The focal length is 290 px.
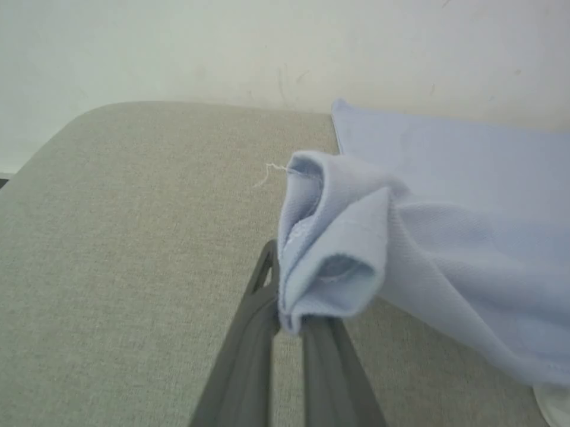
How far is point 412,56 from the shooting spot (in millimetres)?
469

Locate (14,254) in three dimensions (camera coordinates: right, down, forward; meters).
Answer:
(-0.237, 0.036, 0.255)

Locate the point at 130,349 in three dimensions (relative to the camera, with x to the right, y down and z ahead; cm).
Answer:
(-10.4, 9.1, 19.4)

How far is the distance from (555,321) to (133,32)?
67.2 centimetres

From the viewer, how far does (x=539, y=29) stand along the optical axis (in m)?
0.410

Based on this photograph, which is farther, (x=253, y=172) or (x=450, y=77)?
(x=450, y=77)

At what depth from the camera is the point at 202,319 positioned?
0.204m

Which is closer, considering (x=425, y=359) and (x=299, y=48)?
(x=425, y=359)

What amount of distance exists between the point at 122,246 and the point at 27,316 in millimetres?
81

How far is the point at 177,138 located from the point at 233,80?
0.788 ft

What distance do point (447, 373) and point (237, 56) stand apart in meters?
0.539

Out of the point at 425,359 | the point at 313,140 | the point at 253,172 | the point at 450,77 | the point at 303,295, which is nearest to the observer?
the point at 303,295

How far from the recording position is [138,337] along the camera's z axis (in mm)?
198

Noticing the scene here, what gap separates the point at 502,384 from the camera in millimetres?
176

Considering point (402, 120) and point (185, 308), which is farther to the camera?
point (402, 120)

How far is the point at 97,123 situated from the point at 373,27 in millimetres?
427

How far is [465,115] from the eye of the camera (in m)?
0.523

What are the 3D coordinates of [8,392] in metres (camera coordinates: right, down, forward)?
(-0.179, 0.116, 0.179)

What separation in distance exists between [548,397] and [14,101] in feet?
3.218

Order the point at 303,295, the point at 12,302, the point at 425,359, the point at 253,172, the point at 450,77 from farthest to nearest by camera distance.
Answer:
the point at 450,77 > the point at 253,172 > the point at 12,302 > the point at 425,359 > the point at 303,295

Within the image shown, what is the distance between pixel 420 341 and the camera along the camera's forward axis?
0.193 m

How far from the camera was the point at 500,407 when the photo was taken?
0.551 feet

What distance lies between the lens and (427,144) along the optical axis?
0.353m
